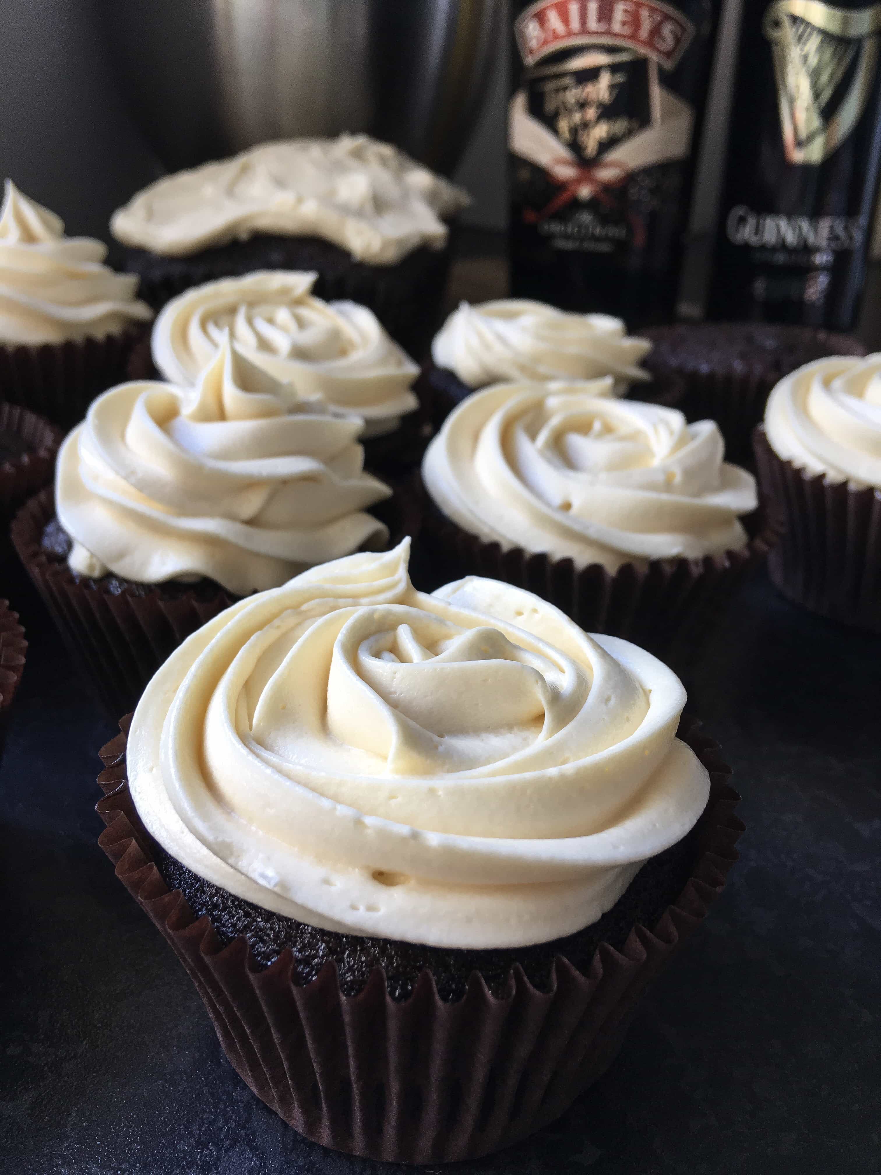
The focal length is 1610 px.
[request] Planning a pinch grasp on the chocolate cupcake at (414,850): how wide is it?
[reply] 61 millimeters
[request] please estimate depth for the chocolate cupcake at (414,850)
[reply] 161 millimeters
[request] The chocolate cupcake at (414,850) is how far from the brown paper cupcake liner at (422,1034)?
[reply] 21 millimeters
[request] Compute the depth of the brown paper cupcake liner at (422,1034) in camera coordinates.
[reply] 167 millimeters
